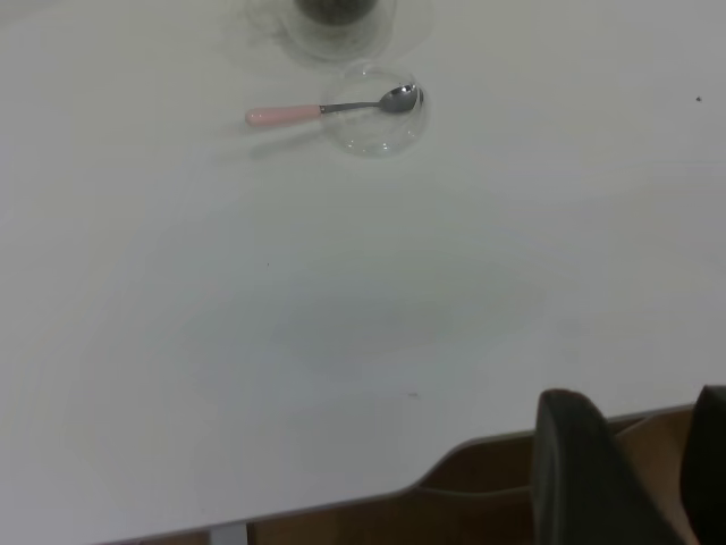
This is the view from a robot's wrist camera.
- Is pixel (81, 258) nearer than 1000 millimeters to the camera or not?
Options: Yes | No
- Yes
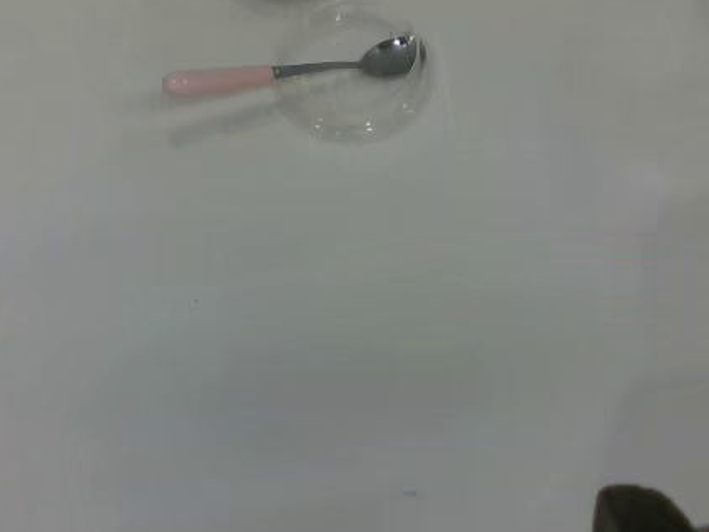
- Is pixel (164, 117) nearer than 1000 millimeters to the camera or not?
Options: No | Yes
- Yes
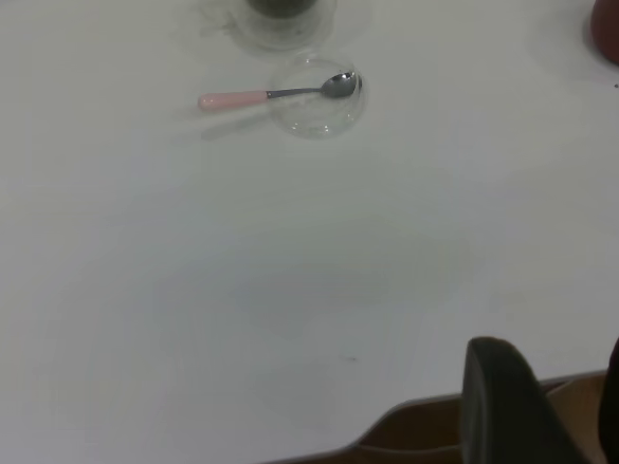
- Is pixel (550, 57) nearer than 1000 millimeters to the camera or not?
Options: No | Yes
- Yes
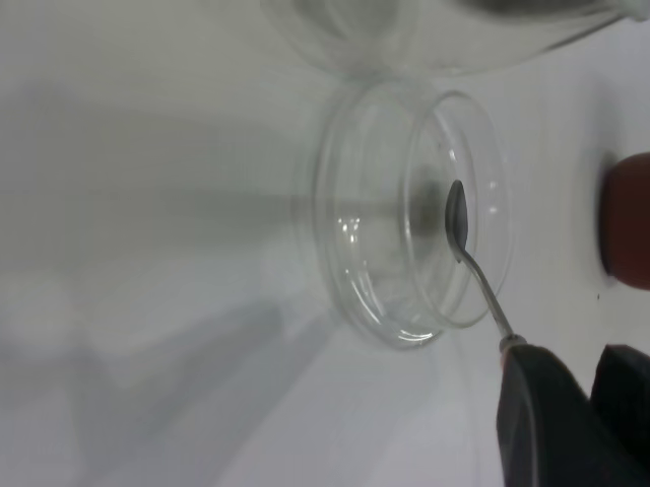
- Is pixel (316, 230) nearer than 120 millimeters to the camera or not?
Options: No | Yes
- No
